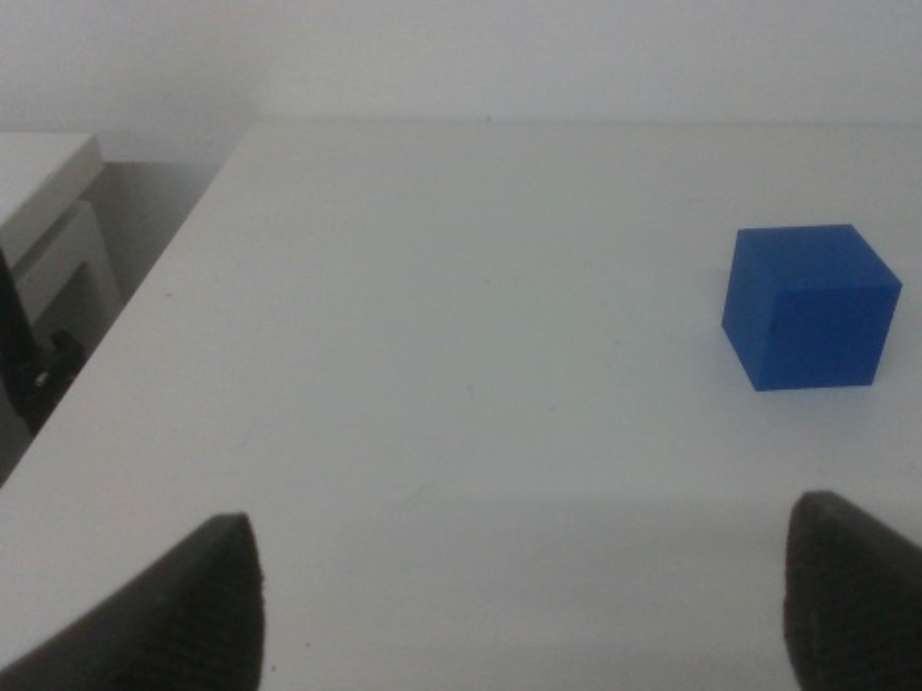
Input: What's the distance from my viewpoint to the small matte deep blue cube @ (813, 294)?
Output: 337 mm
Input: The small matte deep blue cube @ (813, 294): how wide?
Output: 73 mm
